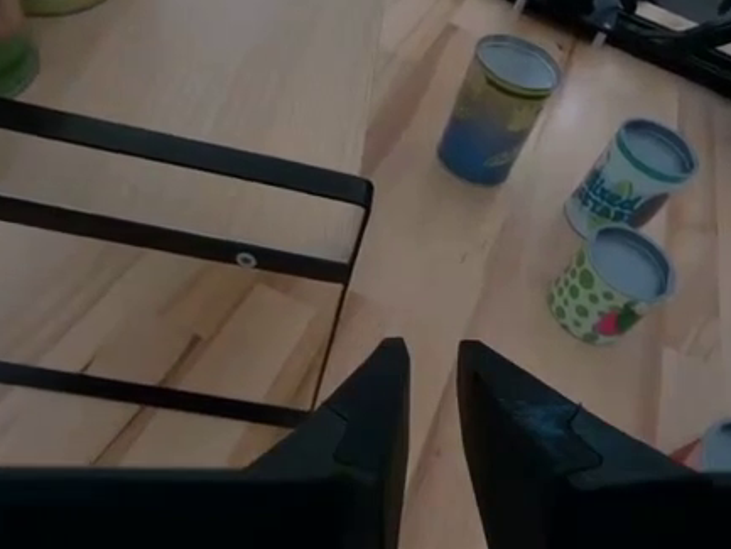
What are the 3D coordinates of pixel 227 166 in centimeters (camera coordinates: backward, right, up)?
(-16.0, -4.0, 3.1)

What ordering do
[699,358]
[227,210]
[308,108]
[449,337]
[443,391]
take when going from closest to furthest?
[227,210] → [308,108] → [443,391] → [449,337] → [699,358]

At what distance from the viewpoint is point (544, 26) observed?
66.4cm

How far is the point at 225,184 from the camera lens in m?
0.20

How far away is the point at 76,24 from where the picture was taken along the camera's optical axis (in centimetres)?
23.7

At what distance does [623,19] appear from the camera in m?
0.68

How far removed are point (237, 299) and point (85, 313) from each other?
86mm

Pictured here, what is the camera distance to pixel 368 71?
0.26 metres

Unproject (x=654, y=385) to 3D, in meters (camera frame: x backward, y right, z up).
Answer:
(-0.370, 0.201, -0.078)

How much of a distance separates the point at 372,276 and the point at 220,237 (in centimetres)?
19.9

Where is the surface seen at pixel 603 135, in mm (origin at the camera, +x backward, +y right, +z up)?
(-546, 244, 142)

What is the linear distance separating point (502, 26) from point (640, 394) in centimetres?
46.9

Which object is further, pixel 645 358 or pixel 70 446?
pixel 645 358

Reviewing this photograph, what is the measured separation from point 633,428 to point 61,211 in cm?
34.2

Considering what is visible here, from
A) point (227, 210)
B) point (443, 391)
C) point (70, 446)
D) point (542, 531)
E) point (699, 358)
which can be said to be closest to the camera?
point (542, 531)

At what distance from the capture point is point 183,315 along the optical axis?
13.13 inches

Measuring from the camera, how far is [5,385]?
0.955 feet

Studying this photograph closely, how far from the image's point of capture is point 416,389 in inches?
13.16

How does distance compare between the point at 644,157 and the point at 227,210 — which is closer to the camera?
the point at 227,210

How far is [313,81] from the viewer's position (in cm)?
24.7

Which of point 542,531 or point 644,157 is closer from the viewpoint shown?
point 542,531

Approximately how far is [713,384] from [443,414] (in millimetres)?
212

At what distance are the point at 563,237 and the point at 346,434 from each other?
0.41 m
